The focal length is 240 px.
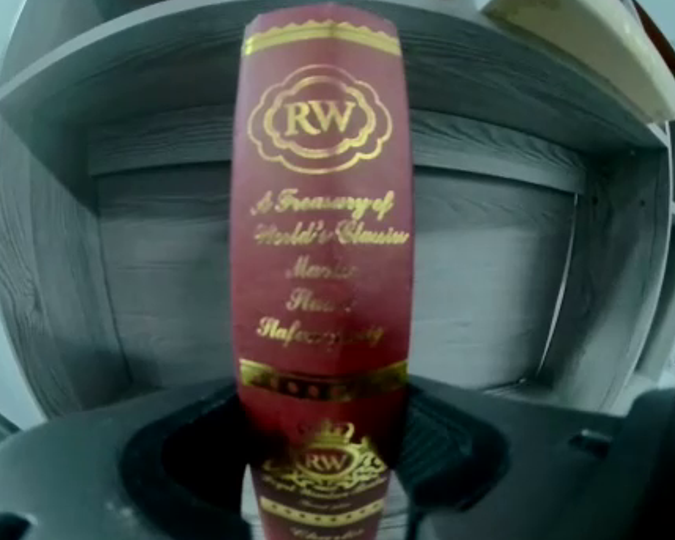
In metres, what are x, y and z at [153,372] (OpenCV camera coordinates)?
(-0.234, 0.135, 0.243)

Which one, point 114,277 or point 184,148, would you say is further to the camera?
point 114,277

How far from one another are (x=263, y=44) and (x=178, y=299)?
252 mm

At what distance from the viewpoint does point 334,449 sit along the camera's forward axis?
0.215 ft

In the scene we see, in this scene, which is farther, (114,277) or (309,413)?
(114,277)

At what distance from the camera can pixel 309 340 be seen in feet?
0.197

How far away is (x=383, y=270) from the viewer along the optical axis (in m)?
0.062

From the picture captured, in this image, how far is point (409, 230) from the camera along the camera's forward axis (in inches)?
2.55

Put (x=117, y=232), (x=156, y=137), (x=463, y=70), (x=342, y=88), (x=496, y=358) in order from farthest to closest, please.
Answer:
1. (x=496, y=358)
2. (x=117, y=232)
3. (x=156, y=137)
4. (x=463, y=70)
5. (x=342, y=88)

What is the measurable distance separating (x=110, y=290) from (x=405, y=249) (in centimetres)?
32.4

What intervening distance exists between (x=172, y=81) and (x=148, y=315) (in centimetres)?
24.1

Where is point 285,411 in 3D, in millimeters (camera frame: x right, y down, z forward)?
(-15, 43, 65)

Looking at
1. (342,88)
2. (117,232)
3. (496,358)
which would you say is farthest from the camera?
(496,358)

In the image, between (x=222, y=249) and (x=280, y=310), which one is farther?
(x=222, y=249)

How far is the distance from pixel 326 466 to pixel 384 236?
76 mm

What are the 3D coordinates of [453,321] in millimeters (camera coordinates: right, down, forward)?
(138, 62, 267)

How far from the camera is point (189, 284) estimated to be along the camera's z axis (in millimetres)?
224

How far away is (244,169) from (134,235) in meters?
0.240

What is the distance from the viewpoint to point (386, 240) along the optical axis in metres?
0.061

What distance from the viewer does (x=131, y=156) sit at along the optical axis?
0.173 meters

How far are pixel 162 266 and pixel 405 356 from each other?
254 mm

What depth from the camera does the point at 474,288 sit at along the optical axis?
25.9cm

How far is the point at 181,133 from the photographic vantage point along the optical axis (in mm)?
173
